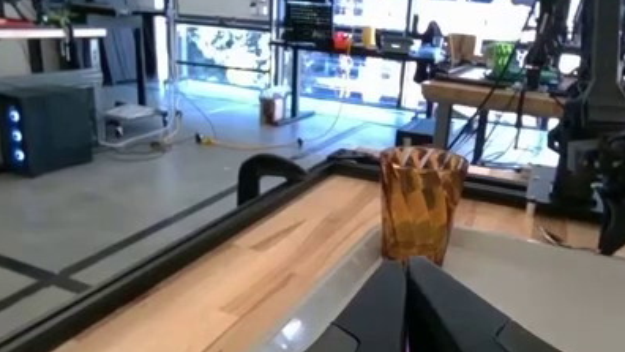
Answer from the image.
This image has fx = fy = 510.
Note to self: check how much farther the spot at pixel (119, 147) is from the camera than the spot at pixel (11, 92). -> 0.71 m
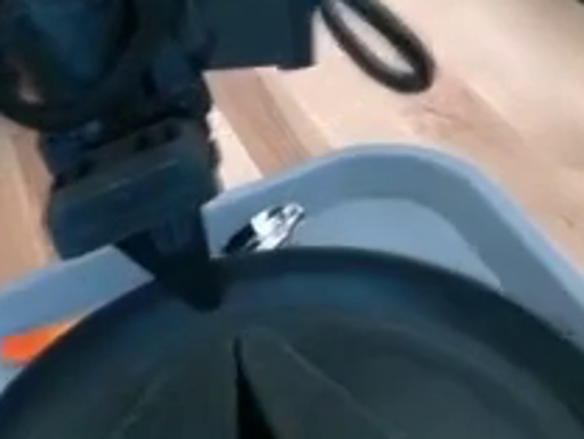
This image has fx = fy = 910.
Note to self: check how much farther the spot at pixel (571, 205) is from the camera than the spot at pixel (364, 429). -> 0.39 m
